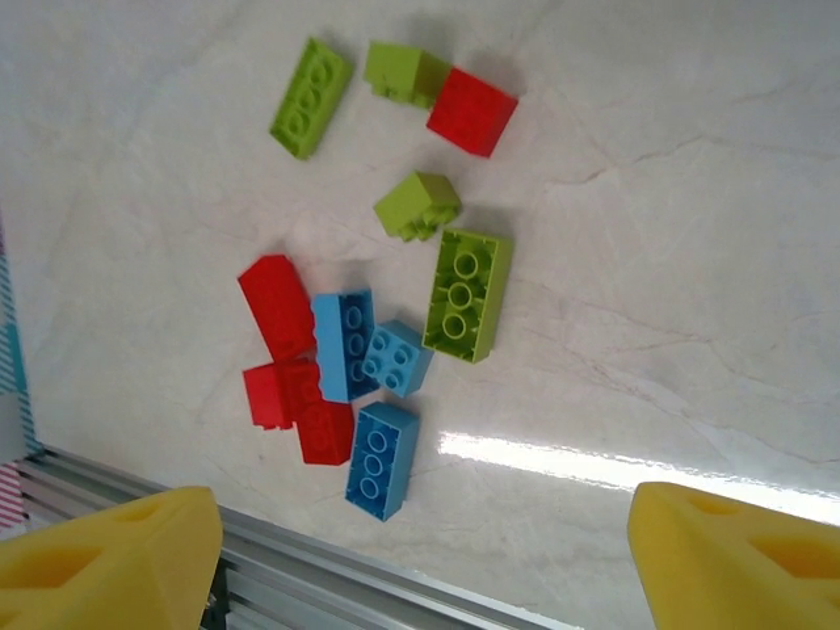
> Estimate how far the legos at x=344, y=343 sits to the left or right of the gripper tips. Give it in inches.
It comes to 1.6 inches left.
> For this image, determine the depth of the legos at x=344, y=343. Give it in inches.
11.6 inches, roughly.
